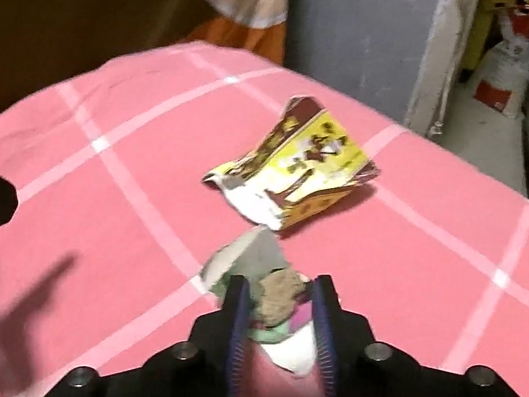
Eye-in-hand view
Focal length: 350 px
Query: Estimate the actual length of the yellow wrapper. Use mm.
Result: 64 millimetres
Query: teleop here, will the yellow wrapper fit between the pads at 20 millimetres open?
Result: nope
